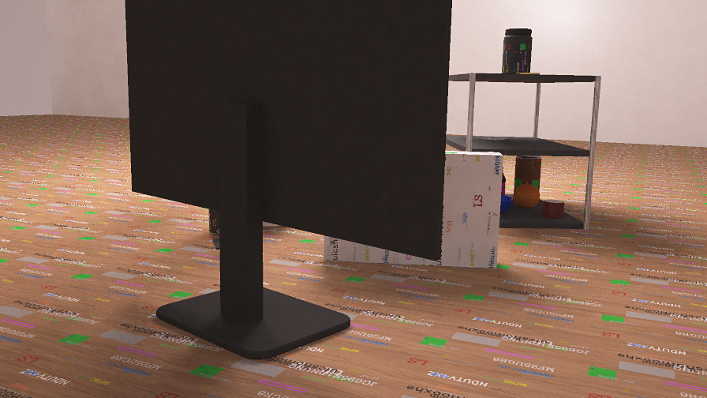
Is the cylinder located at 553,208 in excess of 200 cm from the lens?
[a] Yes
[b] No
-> [b]
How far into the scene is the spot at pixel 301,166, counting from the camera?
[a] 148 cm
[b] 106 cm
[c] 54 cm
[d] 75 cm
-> [d]
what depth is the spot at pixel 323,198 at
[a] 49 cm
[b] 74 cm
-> [b]
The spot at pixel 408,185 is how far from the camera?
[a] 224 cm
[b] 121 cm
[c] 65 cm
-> [c]
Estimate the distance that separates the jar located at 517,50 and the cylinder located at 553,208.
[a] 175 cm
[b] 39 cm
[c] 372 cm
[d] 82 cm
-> [b]
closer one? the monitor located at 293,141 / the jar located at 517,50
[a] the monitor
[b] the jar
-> [a]
